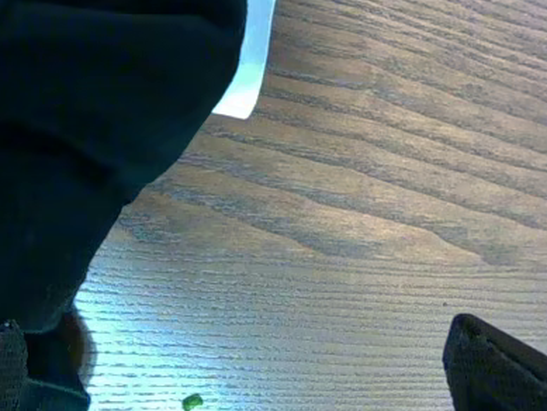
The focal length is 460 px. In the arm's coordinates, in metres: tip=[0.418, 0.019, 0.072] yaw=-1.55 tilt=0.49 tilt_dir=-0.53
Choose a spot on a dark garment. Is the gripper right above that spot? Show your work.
Dark garment: at (4, 65)
Where the gripper would land: (164, 257)
Error right in the picture: about -0.048 m
Error up in the picture: about 0.061 m
Picture right, in the arm's axes = (cos(yaw), sin(yaw)) = (cos(-1.55), sin(-1.55)) = (0.021, -1.000)
Picture up, in the arm's axes = (-sin(yaw), cos(yaw)) = (1.000, 0.021)
Move = error right * picture right + error up * picture up = -0.048 * (0.021, -1.000) + 0.061 * (1.000, 0.021) = (0.060, 0.049) m
New position = tip + move = (0.418, 0.019) + (0.060, 0.049) = (0.478, 0.068) m
Distance to move = sqrt(0.060^2 + 0.049^2) = 0.077 m
Lined up (within 0.02 m)? 0.077 >= 0.02, so no
